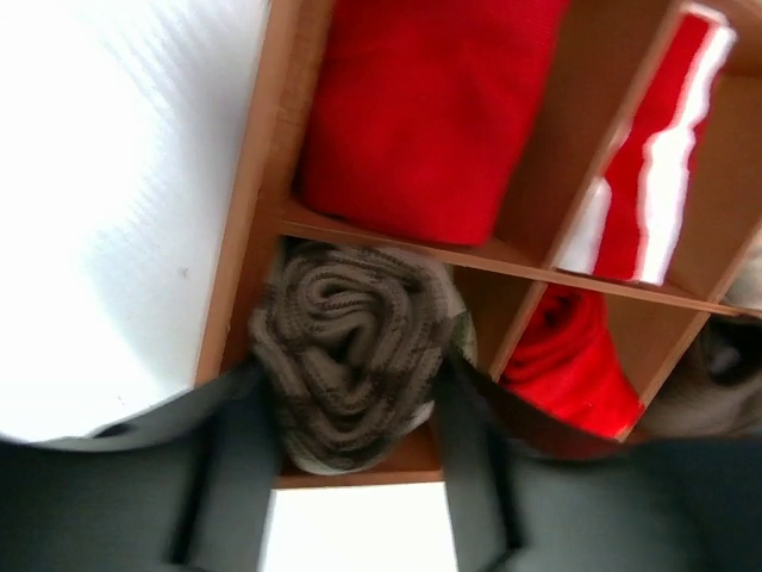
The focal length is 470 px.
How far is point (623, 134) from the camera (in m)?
0.130
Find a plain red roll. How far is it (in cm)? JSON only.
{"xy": [417, 107], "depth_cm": 11.4}
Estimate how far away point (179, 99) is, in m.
0.132
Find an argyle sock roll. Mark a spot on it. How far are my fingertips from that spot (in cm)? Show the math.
Where the fingertips would meet: at (360, 344), depth ≈ 14.9 cm
Argyle sock roll: at (358, 346), depth ≈ 11.6 cm
Ahead = object depth − fingertip depth = 11.6 − 14.9 = -3.3 cm
Right of the fingertips ≈ 0.1 cm
Down from the fingertips ≈ -0.4 cm
Total distance = √(ahead² + right² + down²) = √((-3.3)² + 0.1² + (-0.4)²) = 3.3 cm
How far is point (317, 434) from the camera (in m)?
0.118
